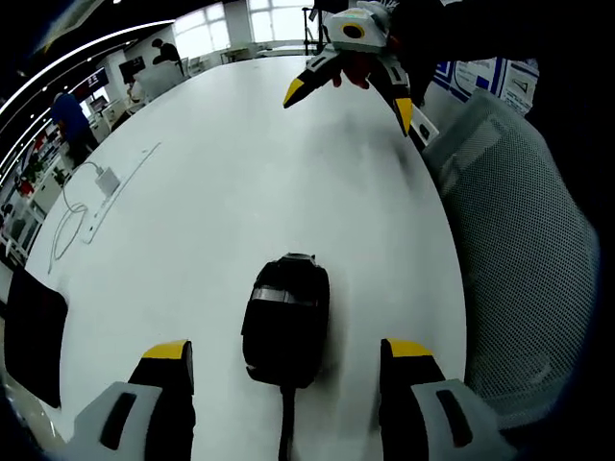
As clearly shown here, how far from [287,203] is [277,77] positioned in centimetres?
72.7

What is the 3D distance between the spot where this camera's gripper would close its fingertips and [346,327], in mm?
69

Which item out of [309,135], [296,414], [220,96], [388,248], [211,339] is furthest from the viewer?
[220,96]

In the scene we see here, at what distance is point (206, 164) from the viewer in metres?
0.300

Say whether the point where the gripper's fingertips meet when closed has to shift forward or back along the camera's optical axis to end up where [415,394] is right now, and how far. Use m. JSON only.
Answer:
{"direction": "back", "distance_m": 0.063}

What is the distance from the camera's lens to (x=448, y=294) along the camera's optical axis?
0.574 feet

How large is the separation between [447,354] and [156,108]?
1187 millimetres

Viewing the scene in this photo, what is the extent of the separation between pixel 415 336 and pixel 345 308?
0.079 metres

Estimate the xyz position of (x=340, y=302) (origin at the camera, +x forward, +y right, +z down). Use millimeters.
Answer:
(181, 42, 54)

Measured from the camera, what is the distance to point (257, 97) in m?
0.473

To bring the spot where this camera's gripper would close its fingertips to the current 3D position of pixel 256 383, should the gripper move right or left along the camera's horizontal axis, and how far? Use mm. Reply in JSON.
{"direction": "left", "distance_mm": 38}

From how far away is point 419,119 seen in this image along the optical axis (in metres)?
0.518

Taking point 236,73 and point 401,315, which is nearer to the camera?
point 401,315

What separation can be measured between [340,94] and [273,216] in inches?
19.53

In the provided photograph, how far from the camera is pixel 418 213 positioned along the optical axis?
0.760 feet

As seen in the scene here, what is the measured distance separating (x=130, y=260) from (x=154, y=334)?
116 millimetres

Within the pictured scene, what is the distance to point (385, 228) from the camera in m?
0.221

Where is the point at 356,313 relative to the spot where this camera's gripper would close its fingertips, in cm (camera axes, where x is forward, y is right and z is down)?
(5.9, 5.2, 0.6)

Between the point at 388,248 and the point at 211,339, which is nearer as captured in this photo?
the point at 211,339

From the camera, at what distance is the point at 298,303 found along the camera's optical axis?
0.096 meters

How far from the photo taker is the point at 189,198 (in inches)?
10.28

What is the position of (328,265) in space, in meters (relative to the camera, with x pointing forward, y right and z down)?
(0.200, 0.032, 0.021)

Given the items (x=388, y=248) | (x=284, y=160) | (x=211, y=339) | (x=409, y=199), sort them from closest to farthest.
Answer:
1. (x=211, y=339)
2. (x=388, y=248)
3. (x=409, y=199)
4. (x=284, y=160)

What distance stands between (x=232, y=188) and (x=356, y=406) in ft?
0.955

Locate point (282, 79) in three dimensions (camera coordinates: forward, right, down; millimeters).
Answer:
(590, -52, -627)

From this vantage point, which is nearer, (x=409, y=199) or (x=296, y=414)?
(x=296, y=414)

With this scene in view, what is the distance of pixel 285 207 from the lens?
24.0 centimetres
